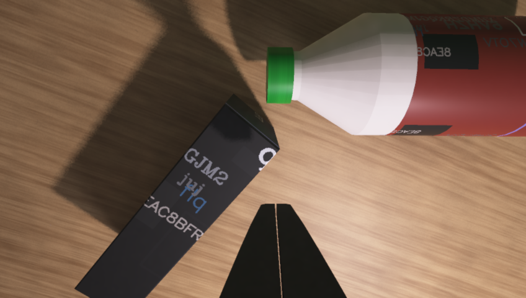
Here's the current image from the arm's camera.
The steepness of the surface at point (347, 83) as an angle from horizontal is 31 deg.
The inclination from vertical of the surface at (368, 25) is 31 deg.
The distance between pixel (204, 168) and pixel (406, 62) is 107 mm.
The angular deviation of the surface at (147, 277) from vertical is 90 deg.
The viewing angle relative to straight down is 16 deg.
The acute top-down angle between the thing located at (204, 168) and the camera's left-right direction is 49 deg.
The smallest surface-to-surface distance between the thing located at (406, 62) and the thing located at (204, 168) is 12 mm.
